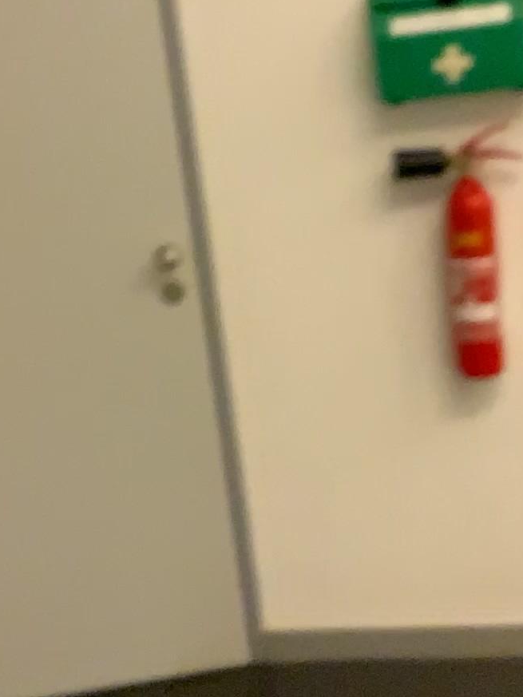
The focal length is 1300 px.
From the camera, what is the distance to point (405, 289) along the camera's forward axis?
282 cm

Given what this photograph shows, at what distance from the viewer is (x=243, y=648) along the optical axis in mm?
3122

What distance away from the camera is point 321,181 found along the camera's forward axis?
2.77 m

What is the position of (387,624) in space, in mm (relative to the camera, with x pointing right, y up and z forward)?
(293, -640, 3073)

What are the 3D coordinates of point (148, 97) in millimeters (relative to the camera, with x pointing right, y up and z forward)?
(-243, 535, 2751)

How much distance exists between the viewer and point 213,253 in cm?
285

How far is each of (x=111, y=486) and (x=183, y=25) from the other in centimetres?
104

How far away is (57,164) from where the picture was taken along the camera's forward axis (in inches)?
109

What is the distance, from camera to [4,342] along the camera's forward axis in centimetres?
286

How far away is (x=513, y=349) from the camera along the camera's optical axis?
9.24 ft

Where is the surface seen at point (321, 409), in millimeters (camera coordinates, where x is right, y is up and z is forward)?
(134, -134, 2922)

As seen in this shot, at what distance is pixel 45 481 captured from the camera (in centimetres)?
296

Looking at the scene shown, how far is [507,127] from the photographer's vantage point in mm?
2680
